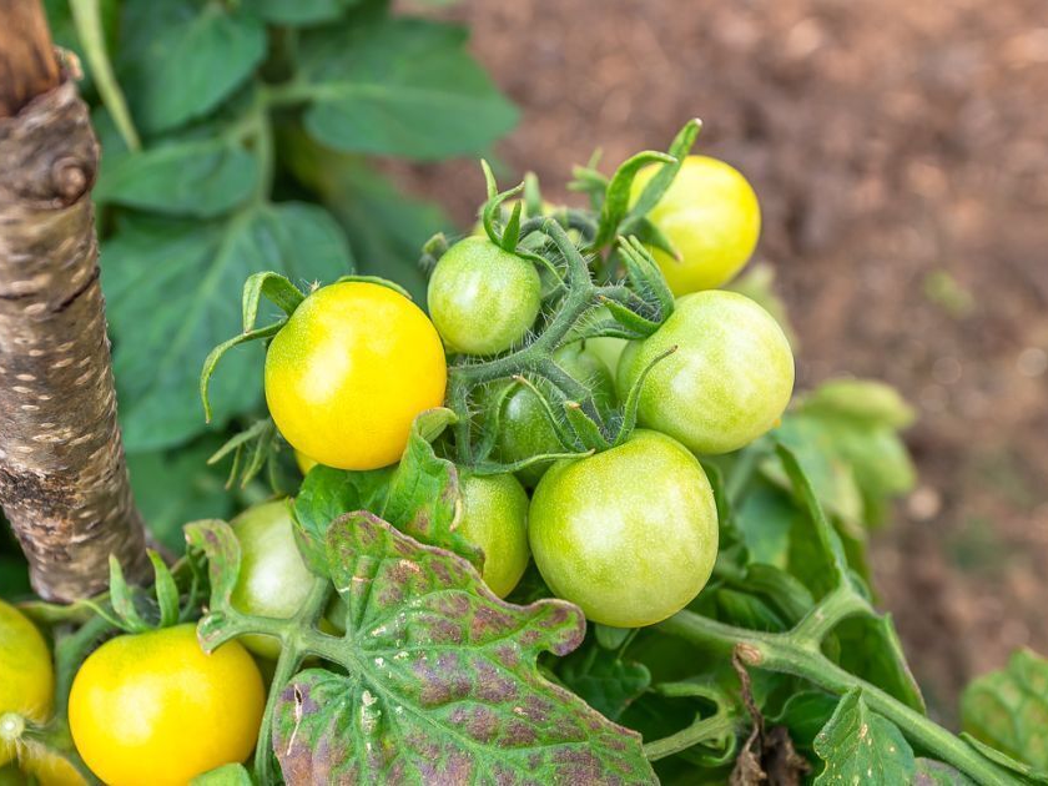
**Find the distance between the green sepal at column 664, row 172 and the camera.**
Roughly 26.8 cm

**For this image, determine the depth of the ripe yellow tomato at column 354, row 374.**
Roughly 23.8 cm

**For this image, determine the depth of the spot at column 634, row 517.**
Roughly 23.7 cm

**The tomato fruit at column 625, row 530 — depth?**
Roughly 23.7 cm

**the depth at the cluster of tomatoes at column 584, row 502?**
Roughly 23.9 cm

